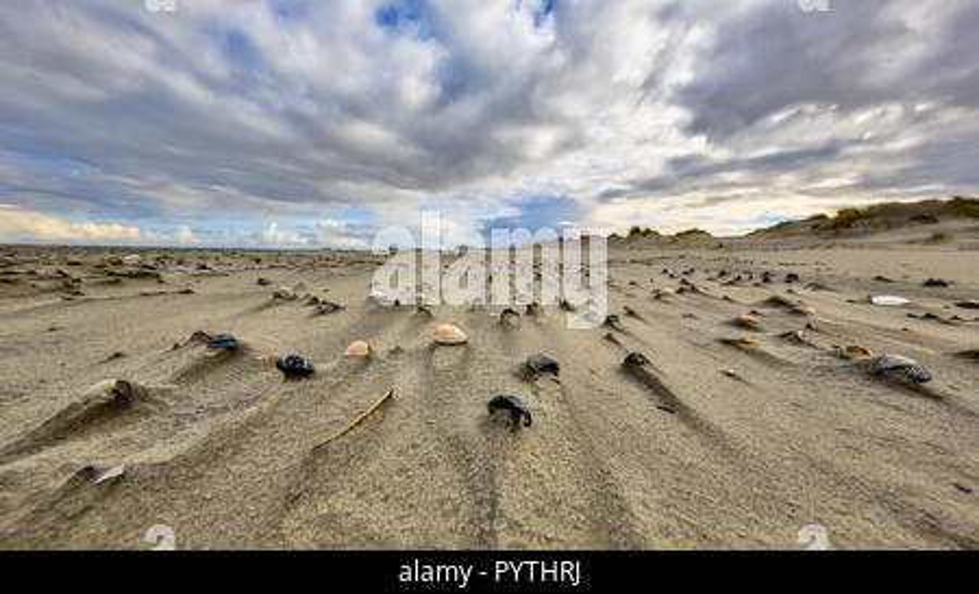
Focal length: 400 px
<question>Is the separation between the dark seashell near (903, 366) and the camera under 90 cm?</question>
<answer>Yes.</answer>
